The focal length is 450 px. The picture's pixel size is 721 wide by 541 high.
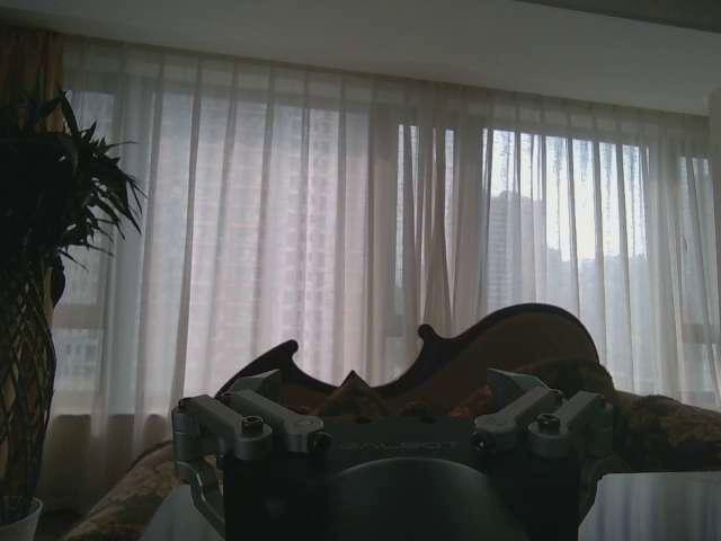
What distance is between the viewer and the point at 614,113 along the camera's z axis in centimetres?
277.9

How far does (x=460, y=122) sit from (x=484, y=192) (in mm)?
439

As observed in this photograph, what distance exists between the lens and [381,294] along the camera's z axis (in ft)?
7.91

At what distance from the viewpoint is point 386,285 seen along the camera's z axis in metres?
2.42

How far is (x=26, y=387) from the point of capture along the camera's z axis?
1505 millimetres

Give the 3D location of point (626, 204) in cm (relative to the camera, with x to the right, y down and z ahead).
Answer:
(165.4, -44.0, 273.5)

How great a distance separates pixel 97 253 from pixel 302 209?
104.3cm

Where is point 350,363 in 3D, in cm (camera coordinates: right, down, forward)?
(-5.7, 46.7, 234.6)

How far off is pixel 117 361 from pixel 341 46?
6.121 feet

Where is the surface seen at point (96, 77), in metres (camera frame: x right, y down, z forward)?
(-1.359, -1.015, 2.247)

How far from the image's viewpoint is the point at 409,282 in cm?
244.3

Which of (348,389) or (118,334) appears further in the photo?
(118,334)

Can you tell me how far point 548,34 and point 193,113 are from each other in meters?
1.75

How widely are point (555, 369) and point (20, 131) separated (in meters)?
1.98

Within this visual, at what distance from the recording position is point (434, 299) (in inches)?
96.38

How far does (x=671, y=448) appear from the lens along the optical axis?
1363 millimetres

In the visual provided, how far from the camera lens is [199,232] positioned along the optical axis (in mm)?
2266

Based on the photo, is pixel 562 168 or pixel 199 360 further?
pixel 562 168

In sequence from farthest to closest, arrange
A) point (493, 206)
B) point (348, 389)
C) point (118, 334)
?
point (493, 206), point (118, 334), point (348, 389)

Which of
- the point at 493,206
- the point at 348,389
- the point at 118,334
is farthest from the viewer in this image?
the point at 493,206

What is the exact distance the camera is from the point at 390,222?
8.045ft

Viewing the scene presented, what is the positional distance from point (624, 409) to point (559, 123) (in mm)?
1836
